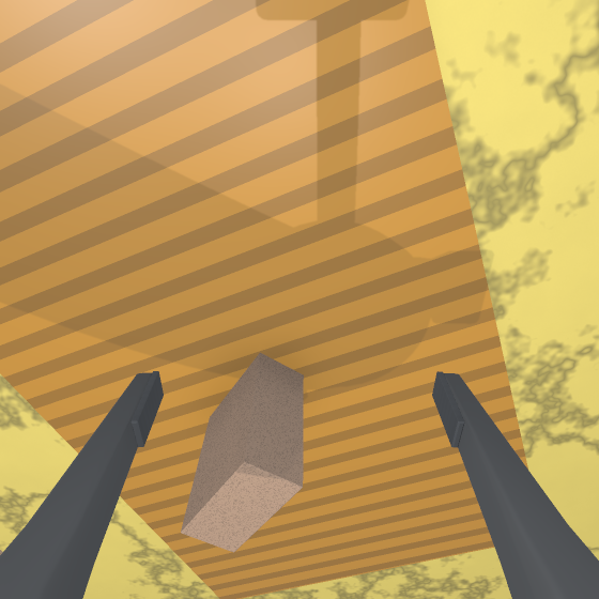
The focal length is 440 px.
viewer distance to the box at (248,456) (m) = 0.23
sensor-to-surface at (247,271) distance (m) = 0.28
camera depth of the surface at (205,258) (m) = 0.27
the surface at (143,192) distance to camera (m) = 0.25
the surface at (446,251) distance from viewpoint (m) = 0.27
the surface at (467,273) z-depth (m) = 0.27
